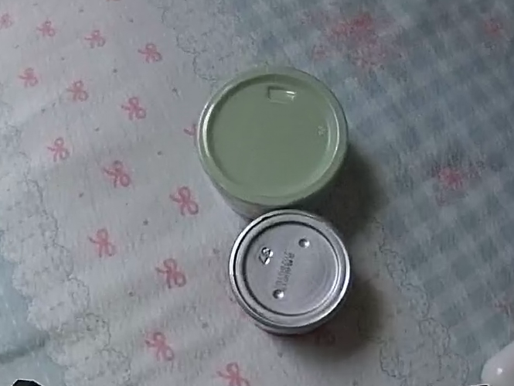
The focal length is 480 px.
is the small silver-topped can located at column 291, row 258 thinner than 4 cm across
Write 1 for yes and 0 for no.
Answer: 0
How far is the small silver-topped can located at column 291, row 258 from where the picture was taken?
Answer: Around 20.3 cm.
